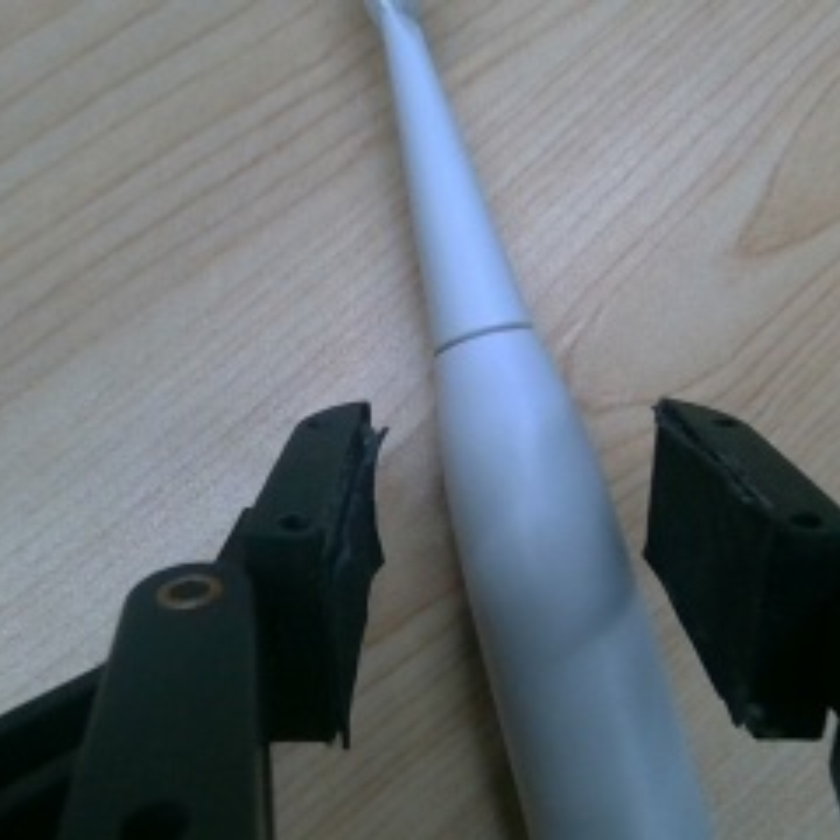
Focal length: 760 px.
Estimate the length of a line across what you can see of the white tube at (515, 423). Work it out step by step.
Physical size ≈ 2.1 cm
Endpoints: (441, 446), (571, 407)
Size in pixels = sqrt((571 - 441)^2 + (446 - 407)^2) = 136 px
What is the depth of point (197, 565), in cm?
7.3
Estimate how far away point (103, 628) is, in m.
0.12
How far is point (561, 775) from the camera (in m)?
0.09
